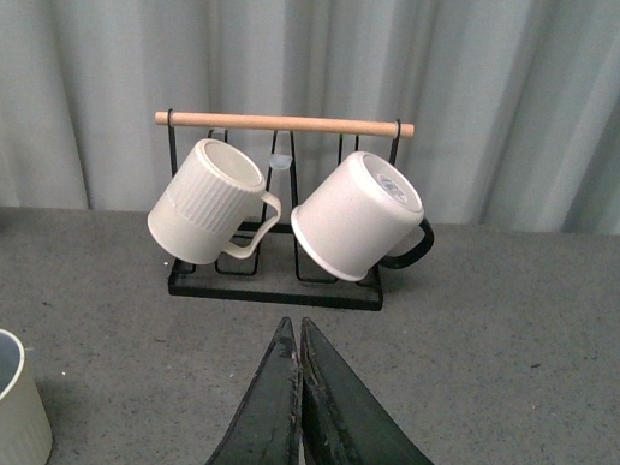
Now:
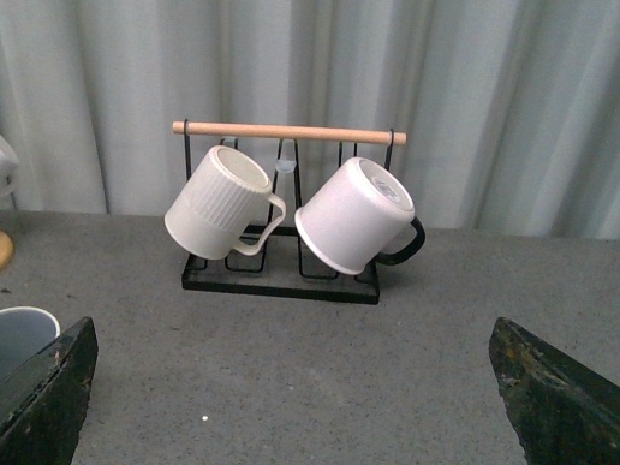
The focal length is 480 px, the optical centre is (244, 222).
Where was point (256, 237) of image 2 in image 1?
[250, 235]
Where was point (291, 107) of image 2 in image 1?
[286, 97]
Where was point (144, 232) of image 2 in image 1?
[128, 230]
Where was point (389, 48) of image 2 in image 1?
[394, 29]
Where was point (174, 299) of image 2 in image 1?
[160, 306]
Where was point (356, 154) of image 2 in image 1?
[358, 146]
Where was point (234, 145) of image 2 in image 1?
[224, 137]
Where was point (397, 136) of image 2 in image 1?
[404, 128]
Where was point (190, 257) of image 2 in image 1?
[177, 260]
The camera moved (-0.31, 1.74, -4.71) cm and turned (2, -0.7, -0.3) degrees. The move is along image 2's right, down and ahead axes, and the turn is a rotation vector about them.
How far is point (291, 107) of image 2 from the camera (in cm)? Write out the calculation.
In image 1: (286, 97)
Lens distortion: small
Corrected for the turn = (286, 97) rotated by (-2, 0.7, 0.3) degrees = (292, 115)
Parallax in y = 115 - 107 = 8 px, too small to triangulate
Estimated depth: about 60.9 cm
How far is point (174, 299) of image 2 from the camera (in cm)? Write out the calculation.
In image 1: (160, 306)
Lens distortion: small
Corrected for the turn = (160, 306) rotated by (-2, 0.7, 0.3) degrees = (165, 323)
Parallax in y = 323 - 299 = 24 px
Pixels from centre = 323 - 222 = 101 px
Depth = (focal length * move down - pixels from centre * move ahead) / parallax = (480 * 1.74 - 101 * (-4.71)) / 24 = (835.2 - (-475.71)) / 24 = 1310.91 / 24 = 54.6 cm
